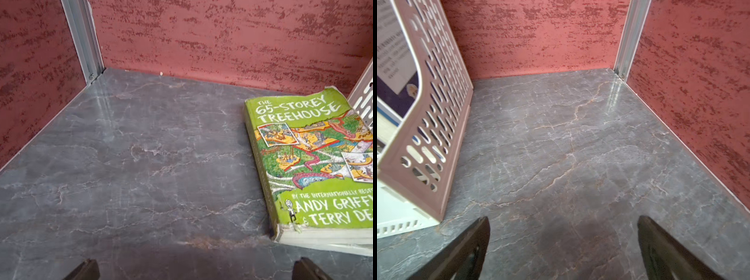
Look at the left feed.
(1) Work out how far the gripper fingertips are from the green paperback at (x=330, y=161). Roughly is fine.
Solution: 190 mm
